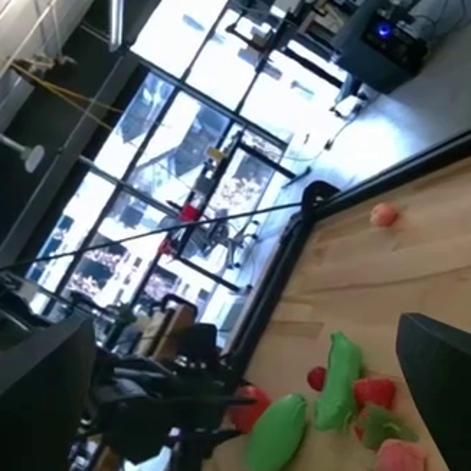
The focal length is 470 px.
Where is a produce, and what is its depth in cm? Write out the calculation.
Pixel: (277, 435)
Endpoints: (257, 423), (297, 446)
Span in pixels = sqrt((297 - 257)^2 + (446 - 423)^2) = 46 px
True span: about 4.8 cm
Distance from the camera = focal length * true span / span in pixels = 470 * 4.8 / 46 = 49.0 cm
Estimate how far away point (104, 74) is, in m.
4.31
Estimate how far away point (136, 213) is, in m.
4.33
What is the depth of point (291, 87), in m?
4.34
